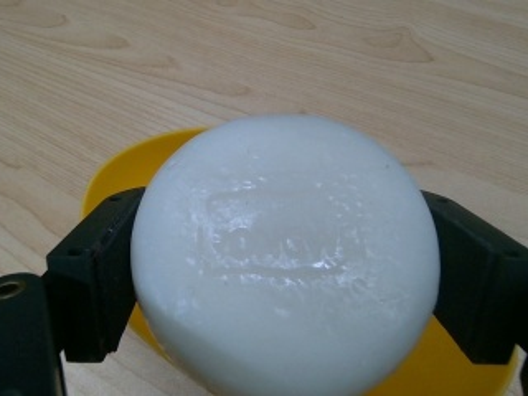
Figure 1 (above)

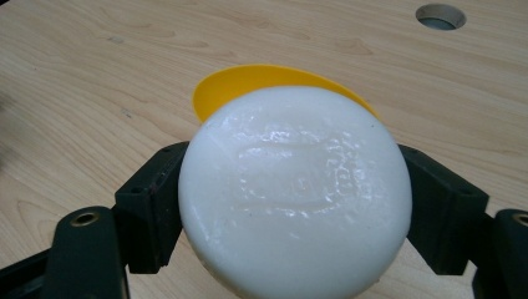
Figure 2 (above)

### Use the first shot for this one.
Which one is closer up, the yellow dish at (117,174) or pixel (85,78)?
The yellow dish at (117,174)

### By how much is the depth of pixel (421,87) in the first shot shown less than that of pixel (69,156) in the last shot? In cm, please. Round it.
4 centimeters

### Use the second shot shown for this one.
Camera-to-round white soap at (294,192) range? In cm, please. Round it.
~7 centimeters

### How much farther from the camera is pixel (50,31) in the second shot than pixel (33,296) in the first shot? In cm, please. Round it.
28 centimeters

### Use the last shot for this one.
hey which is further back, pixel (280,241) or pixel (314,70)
Pixel (314,70)

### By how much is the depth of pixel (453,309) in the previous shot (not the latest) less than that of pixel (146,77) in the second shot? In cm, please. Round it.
20 centimeters

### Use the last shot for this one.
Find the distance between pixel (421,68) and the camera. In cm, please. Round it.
~26 centimeters

